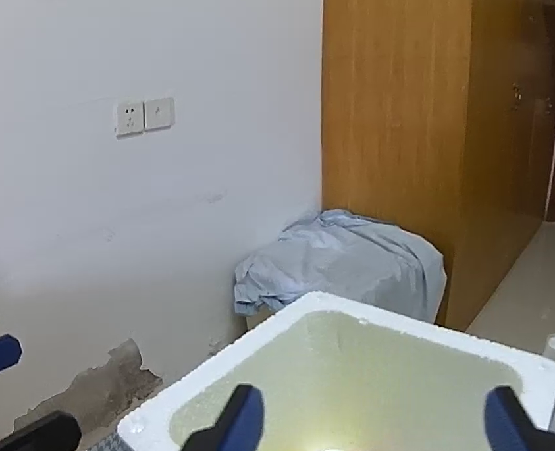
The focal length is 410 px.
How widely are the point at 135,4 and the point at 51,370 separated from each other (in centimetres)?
98.9

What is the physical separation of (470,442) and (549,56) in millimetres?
2963

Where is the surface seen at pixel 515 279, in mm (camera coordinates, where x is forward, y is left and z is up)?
(2124, -1432, -301)

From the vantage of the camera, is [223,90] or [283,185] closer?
[223,90]

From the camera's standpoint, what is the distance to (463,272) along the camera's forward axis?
143.7 centimetres

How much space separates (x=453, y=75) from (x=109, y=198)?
1.083 meters

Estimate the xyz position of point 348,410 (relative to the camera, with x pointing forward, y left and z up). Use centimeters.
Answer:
(27.5, -4.9, -13.7)

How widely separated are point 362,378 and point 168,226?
3.290 ft

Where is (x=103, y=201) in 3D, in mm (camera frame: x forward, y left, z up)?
(1016, 471, 78)

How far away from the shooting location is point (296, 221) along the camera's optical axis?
1592 mm

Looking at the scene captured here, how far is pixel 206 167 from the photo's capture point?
1241mm

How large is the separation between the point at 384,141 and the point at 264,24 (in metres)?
0.602

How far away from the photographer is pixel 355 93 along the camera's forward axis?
1435 mm

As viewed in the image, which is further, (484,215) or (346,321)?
(484,215)

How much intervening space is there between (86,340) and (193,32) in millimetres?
914

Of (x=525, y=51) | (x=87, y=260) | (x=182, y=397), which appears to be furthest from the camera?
(x=525, y=51)

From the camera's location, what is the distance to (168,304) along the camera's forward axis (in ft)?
4.001

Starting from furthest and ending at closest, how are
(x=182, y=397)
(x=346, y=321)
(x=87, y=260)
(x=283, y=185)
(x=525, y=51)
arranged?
(x=525, y=51), (x=283, y=185), (x=87, y=260), (x=346, y=321), (x=182, y=397)

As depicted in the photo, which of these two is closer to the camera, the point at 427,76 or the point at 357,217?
the point at 427,76

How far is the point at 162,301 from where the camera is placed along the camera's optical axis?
120.5 centimetres

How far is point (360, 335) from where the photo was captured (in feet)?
0.832

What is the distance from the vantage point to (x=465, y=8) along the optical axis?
106.0cm

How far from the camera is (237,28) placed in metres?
1.193
